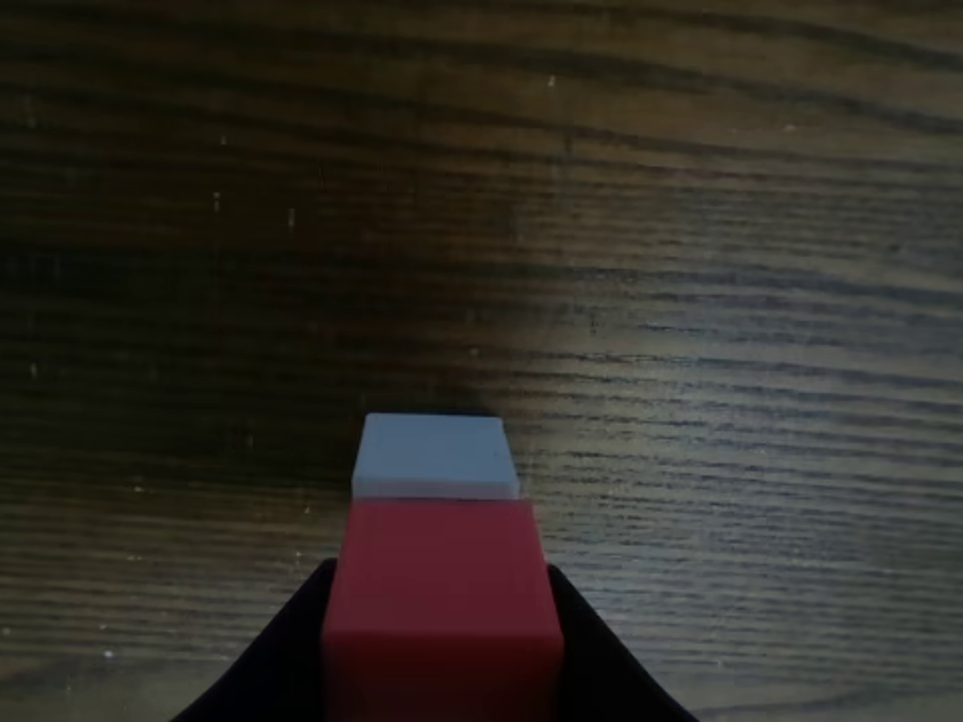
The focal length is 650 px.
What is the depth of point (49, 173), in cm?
11.1
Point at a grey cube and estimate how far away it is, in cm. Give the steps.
Location: (434, 456)
Endpoints: (358, 456), (510, 456)
Apparent span = 510 − 358 = 152 px
Real span ≈ 2.4 cm
Depth = focal length × real span ÷ apparent span = 650 × 2.4 ÷ 152 = 10.3 cm
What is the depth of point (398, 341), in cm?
12.0
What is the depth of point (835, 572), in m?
0.136
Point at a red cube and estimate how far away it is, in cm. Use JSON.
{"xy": [442, 590], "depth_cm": 7.4}
